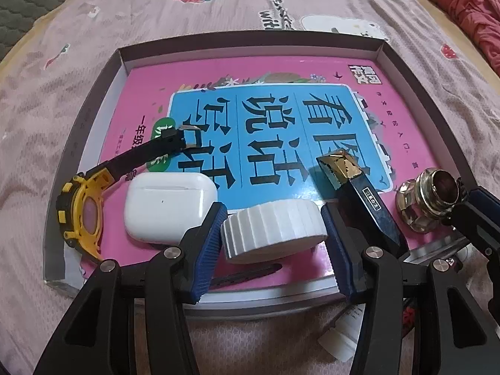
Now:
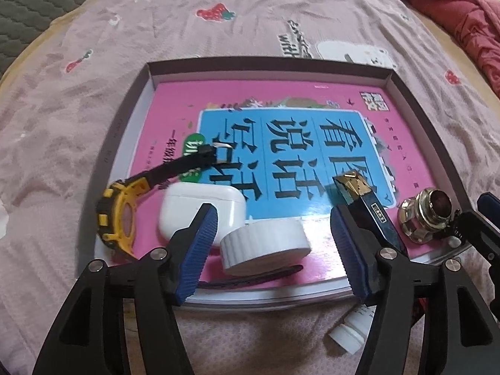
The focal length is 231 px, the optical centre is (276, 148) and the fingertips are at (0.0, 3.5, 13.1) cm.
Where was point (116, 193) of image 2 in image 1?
[75, 187]
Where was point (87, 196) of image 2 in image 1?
[52, 192]
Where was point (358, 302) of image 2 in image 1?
[349, 303]
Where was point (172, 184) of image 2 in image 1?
[139, 174]
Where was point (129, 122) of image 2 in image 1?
[99, 112]
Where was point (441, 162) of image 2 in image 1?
[443, 138]
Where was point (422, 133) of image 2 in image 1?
[420, 107]
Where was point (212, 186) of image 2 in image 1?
[180, 174]
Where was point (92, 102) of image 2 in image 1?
[67, 96]
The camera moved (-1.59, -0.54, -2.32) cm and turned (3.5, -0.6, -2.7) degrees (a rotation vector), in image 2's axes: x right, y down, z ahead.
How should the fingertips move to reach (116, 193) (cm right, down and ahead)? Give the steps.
Same point in image 1: (75, 187)
Lens distortion: too large to triangulate
Estimated depth ≈ 11.8 cm
Right of the camera ≈ -10.0 cm
Down from the camera ≈ 2.8 cm
From the fingertips = (right, down, depth) - fingertips = (-10.0, 2.8, 11.8) - (0.0, 3.5, 13.1) = (-10.0, -0.7, -1.3) cm
Would the fingertips close on that exact spot? no
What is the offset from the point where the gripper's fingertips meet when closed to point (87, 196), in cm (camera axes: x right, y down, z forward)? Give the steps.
Same point in image 1: (52, 192)
Lens distortion: too large to triangulate
Estimated depth ≈ 11.9 cm
Right of the camera ≈ -13.2 cm
Down from the camera ≈ 3.4 cm
From the fingertips = (right, down, depth) - fingertips = (-13.2, 3.4, 11.9) - (0.0, 3.5, 13.1) = (-13.2, -0.1, -1.2) cm
Would the fingertips close on that exact spot? no
